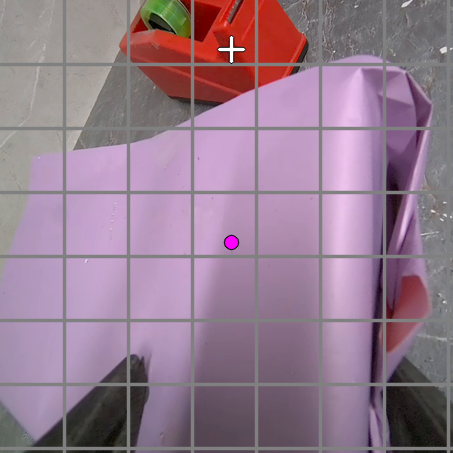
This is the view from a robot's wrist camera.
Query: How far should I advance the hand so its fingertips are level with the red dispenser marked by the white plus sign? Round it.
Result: 15 centimetres.
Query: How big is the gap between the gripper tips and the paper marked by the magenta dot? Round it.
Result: 4 centimetres.
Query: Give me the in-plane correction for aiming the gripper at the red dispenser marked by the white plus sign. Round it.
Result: Left by 2 centimetres, up by 9 centimetres.
